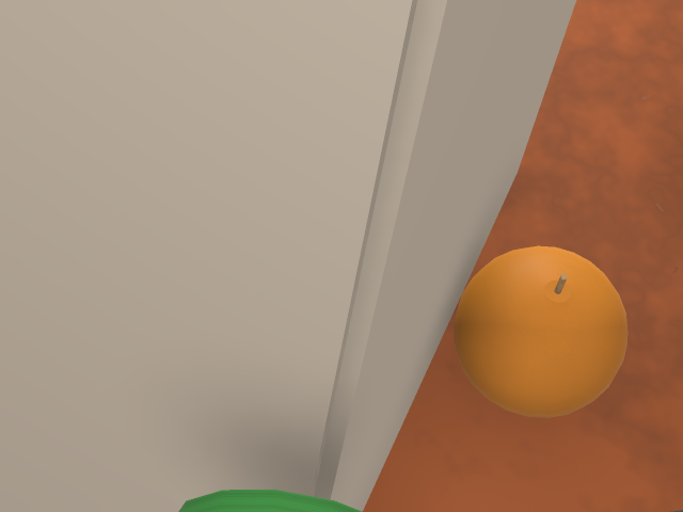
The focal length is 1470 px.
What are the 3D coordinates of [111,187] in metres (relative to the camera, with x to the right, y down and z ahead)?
(-0.047, -0.014, 0.298)

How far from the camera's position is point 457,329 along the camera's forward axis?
55.3cm

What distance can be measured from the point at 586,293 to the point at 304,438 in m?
0.21

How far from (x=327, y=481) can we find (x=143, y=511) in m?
0.09

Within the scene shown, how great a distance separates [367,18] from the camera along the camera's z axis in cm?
22.7

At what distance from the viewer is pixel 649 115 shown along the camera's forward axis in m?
0.66

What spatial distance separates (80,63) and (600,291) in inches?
12.26

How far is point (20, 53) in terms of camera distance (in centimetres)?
27.3

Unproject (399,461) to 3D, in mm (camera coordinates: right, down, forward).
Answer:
(22, 78, 558)

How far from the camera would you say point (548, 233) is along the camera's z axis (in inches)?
24.45

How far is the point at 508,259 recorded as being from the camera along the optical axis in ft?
1.80

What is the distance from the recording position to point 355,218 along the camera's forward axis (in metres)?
0.27

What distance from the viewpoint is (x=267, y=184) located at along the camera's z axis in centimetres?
27.4

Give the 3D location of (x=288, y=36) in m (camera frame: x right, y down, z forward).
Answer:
(-0.009, -0.036, 0.238)

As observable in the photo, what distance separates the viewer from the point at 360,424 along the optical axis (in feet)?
1.24
